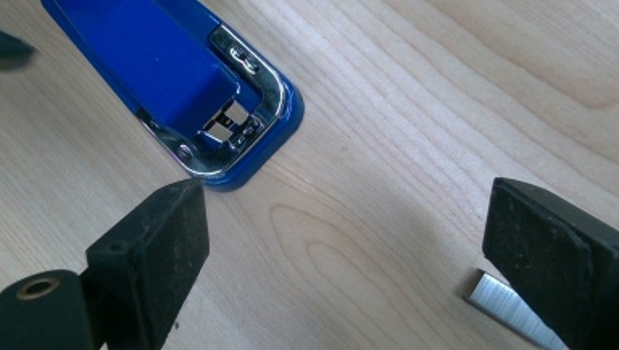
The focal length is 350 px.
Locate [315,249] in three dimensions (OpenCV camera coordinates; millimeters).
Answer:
(2, 31, 145)

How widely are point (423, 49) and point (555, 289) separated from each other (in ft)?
0.358

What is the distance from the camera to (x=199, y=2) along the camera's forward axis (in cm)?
15.5

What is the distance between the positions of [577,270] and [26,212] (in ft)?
0.689

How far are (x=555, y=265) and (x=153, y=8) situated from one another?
12.1 cm

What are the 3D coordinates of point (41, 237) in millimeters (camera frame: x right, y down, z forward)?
(-124, 29, 164)

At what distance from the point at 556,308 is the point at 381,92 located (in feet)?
0.335

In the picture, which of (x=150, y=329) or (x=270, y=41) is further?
(x=270, y=41)

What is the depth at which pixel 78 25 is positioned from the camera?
0.349 ft

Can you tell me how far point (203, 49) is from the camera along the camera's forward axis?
9.7cm

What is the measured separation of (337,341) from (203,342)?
0.185 feet

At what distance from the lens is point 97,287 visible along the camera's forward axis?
0.063m

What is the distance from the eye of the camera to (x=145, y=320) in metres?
0.065

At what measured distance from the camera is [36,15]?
179mm

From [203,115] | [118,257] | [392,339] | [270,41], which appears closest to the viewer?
[118,257]

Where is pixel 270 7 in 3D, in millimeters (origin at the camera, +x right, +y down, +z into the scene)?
(-18, -76, 160)

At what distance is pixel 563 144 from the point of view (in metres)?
0.135

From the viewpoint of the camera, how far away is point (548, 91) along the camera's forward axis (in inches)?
5.44

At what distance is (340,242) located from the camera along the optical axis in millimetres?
143

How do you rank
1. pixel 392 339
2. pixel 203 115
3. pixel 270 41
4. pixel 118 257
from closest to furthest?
pixel 118 257 → pixel 203 115 → pixel 392 339 → pixel 270 41

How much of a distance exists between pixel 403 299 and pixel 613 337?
79 millimetres

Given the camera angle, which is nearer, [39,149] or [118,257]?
[118,257]
